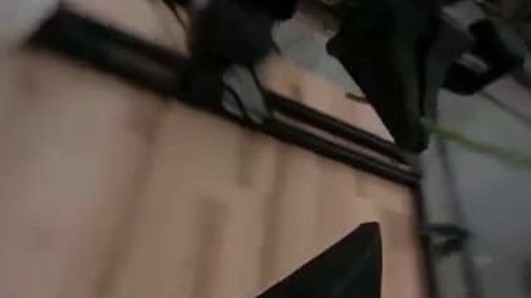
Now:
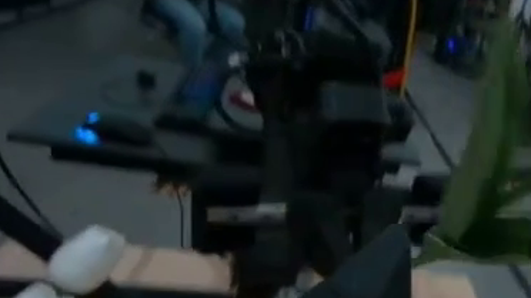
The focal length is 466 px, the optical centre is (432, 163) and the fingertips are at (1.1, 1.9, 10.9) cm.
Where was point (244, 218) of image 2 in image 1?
out of view
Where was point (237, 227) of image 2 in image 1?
out of view
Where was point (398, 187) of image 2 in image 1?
[455, 22]
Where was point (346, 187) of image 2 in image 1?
[428, 5]
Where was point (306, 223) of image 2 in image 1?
[371, 25]
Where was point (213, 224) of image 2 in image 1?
out of view
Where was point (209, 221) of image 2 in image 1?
out of view
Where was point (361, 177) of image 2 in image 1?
out of view
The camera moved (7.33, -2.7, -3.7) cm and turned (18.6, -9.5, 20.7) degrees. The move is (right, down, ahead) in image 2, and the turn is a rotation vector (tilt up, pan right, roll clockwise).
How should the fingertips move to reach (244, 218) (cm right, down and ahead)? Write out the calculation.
Same point in image 1: out of view, so can't triangulate
Depth by eye ≈ 29.8 cm
Right of the camera = (x - centre x) * depth / focal length = (244 - 432) * 29.8 / 466 = -12.0 cm
Down from the camera = (y - centre y) * depth / focal length = (218 - 163) * 29.8 / 466 = 3.5 cm
From the fingertips = (right, down, depth) - fingertips = (-12.0, 3.5, 29.8) - (1.1, 1.9, 10.9) = (-13.1, 1.6, 18.9) cm
Between the fingers? no
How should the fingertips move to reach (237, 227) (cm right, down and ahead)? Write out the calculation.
Same point in image 1: out of view, so can't triangulate
Depth by eye ≈ 30.6 cm
Right of the camera = (x - centre x) * depth / focal length = (237 - 432) * 30.6 / 466 = -12.8 cm
Down from the camera = (y - centre y) * depth / focal length = (227 - 163) * 30.6 / 466 = 4.2 cm
From the fingertips = (right, down, depth) - fingertips = (-12.8, 4.2, 30.6) - (1.1, 1.9, 10.9) = (-13.9, 2.3, 19.7) cm
Between the fingers? no
